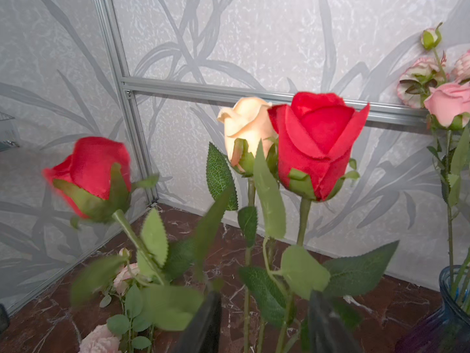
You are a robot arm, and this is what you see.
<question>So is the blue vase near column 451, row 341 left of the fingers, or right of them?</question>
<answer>right</answer>
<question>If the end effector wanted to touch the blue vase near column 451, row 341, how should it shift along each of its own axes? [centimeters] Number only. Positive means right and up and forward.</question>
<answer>+27.2, -24.9, +11.5</answer>
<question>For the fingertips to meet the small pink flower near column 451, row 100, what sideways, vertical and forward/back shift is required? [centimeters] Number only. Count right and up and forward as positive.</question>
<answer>+25.2, +3.9, +23.4</answer>
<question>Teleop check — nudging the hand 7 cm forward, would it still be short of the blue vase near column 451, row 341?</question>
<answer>Yes</answer>
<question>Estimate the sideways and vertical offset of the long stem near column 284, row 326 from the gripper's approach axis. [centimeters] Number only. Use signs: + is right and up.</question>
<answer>+1.9, -8.7</answer>
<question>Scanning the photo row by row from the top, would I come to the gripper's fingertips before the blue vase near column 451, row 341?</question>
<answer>Yes</answer>
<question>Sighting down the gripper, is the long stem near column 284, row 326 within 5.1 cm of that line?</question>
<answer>No</answer>
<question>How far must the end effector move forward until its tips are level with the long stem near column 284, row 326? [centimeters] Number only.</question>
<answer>4.1</answer>
